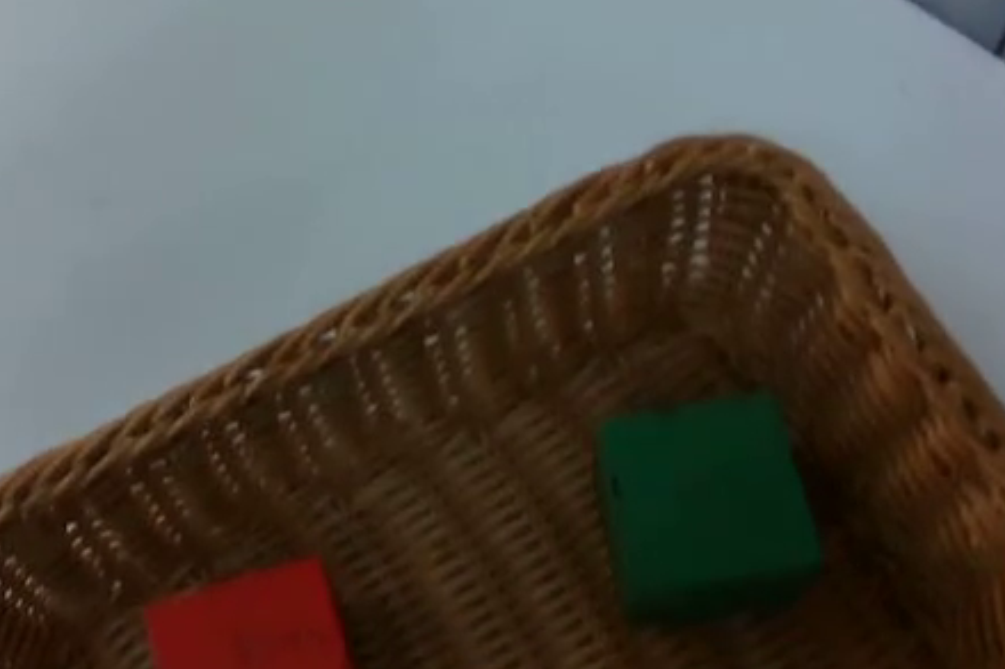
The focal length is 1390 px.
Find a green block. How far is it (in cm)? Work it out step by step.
Position in the image: (713, 537)
Opposite edges: (687, 408), (728, 612)
Span in the image = √((728 − 687)² + (612 − 408)²) = 208 px
Actual span ≈ 5.8 cm
Distance = focal length × actual span / span in the image = 1390 × 5.8 / 208 = 38.8 cm
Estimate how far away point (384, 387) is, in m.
0.41
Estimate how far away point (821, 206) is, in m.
0.39
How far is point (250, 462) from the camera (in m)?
0.41
